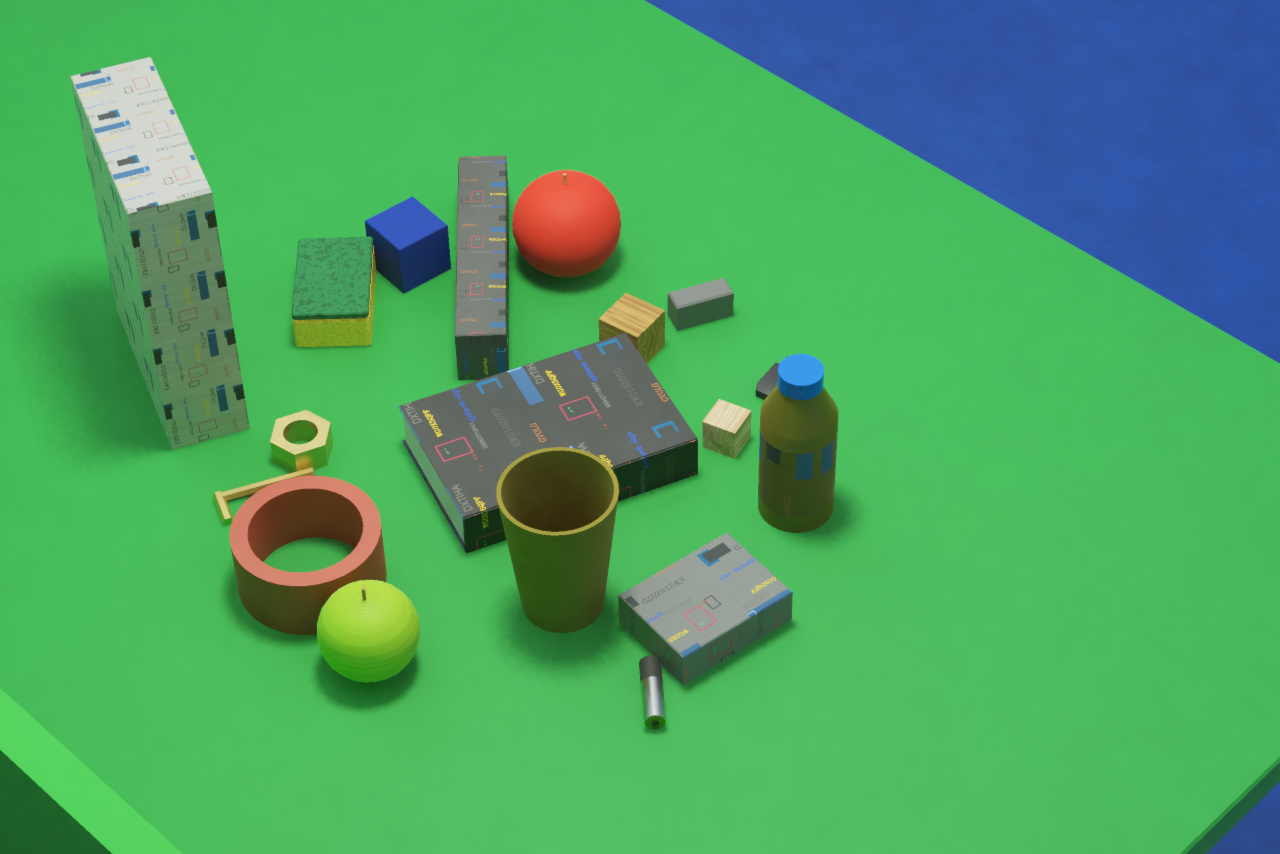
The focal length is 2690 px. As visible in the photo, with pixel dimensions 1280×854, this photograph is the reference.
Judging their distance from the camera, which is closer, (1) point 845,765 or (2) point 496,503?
(1) point 845,765

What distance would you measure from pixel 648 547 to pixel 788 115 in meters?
0.482

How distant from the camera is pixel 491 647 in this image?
5.752 ft

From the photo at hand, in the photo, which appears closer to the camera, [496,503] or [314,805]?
[314,805]

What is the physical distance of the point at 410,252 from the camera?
1.978m

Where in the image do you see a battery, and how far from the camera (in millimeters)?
(652, 692), 1706 millimeters

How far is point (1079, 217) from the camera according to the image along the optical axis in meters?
3.164

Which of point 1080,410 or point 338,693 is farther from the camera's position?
point 1080,410

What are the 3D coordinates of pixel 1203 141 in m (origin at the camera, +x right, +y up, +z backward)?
(0.684, 0.347, -3.263)

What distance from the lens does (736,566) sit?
5.784 ft

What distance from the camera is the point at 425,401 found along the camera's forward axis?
1.868m

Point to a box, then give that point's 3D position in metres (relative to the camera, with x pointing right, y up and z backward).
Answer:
[705,608], at (0.042, -0.117, -1.737)

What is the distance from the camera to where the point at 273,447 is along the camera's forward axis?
1864 millimetres

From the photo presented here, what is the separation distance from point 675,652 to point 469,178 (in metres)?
0.479

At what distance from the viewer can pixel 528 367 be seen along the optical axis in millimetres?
1892

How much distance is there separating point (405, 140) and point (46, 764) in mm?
1068

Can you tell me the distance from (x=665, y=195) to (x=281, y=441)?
0.393 meters

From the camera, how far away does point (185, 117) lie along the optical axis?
7.070 ft

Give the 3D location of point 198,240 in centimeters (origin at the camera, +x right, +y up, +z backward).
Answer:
(-29.1, 12.3, -177.0)
